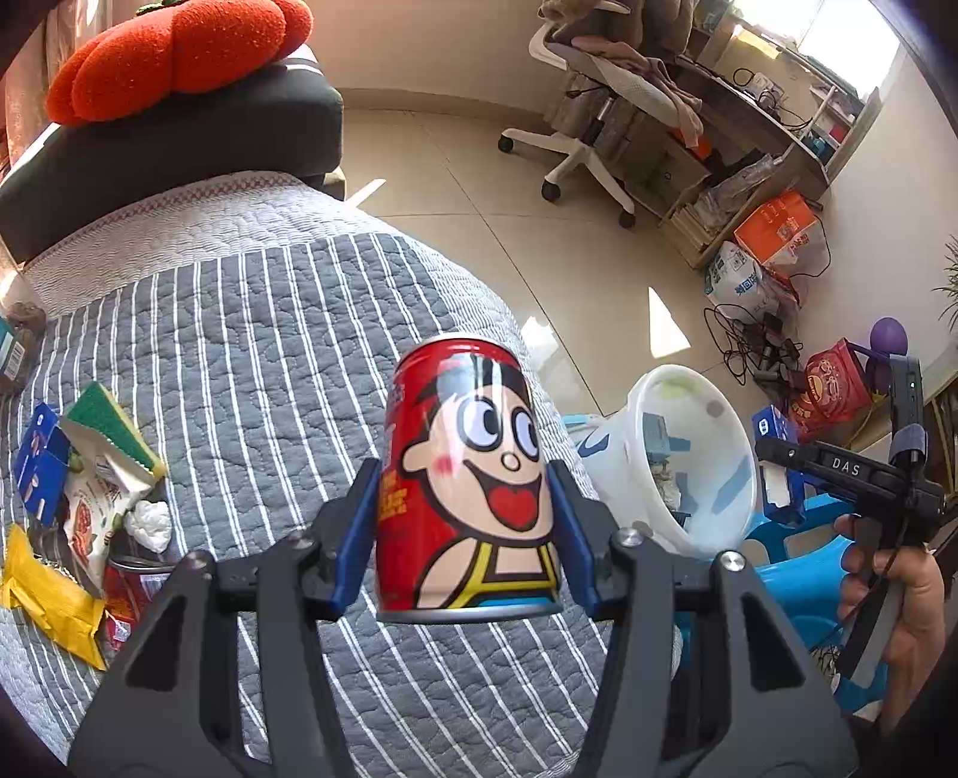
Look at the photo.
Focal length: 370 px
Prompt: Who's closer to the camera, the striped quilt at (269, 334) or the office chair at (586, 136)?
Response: The striped quilt

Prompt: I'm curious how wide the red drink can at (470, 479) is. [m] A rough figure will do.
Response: 0.05 m

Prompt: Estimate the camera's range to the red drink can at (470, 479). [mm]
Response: 91 mm

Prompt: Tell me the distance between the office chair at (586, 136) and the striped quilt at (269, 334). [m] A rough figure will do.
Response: 1.30 m

